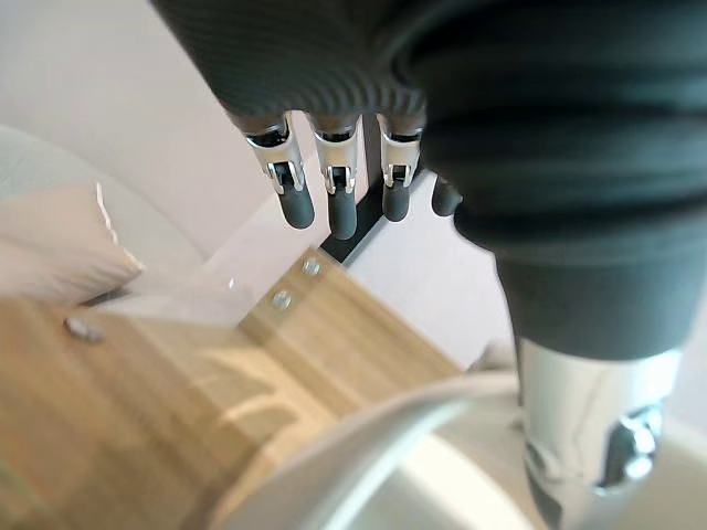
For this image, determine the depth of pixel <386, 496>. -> 100 mm.
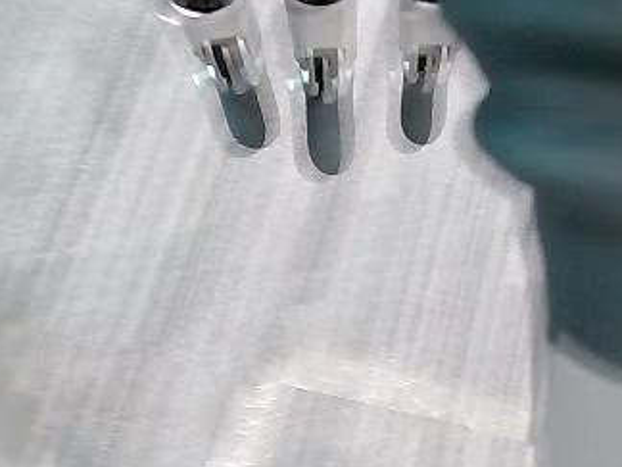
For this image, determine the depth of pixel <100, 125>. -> 517 mm.
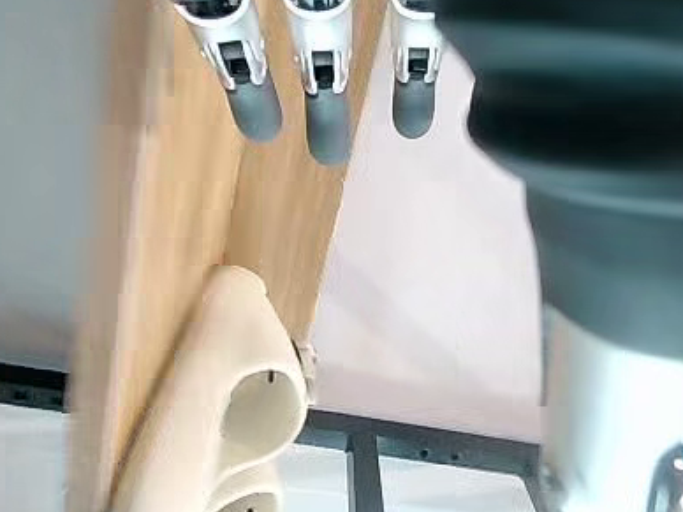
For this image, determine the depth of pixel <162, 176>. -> 149 mm.
